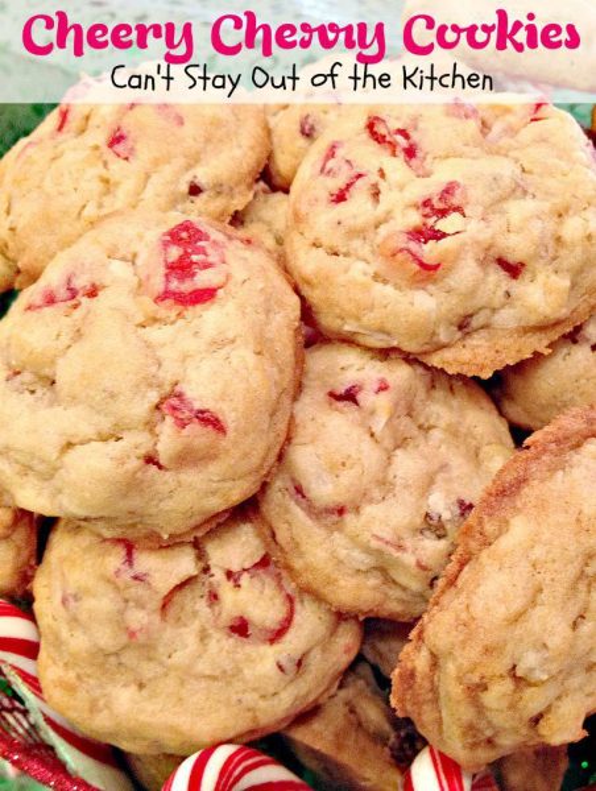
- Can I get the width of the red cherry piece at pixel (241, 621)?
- The physical width of the red cherry piece at pixel (241, 621) comes out to 1.7 cm.
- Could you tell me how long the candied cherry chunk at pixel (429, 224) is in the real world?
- The overall length of the candied cherry chunk at pixel (429, 224) works out to 1.7 cm.
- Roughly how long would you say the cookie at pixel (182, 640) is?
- The physical length of the cookie at pixel (182, 640) comes to roughly 6.4 cm.
